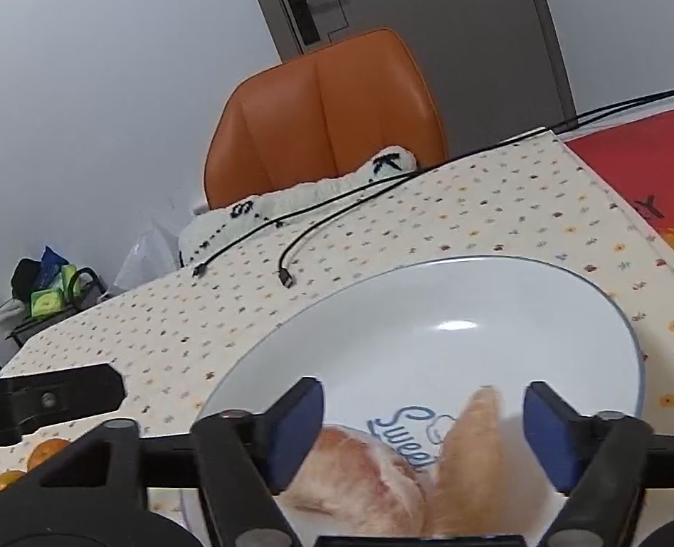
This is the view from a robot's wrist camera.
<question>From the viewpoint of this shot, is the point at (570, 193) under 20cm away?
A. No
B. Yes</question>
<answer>A.</answer>
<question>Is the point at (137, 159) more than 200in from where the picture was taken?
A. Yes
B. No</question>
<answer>B.</answer>
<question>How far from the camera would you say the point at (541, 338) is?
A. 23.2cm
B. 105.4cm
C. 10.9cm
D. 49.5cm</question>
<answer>A.</answer>
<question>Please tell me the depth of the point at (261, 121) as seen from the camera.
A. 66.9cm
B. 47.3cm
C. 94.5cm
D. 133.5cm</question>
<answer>C.</answer>
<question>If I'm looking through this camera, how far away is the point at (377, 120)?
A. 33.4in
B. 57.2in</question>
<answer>A.</answer>
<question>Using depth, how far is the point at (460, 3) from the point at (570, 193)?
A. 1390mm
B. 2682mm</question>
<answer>A.</answer>
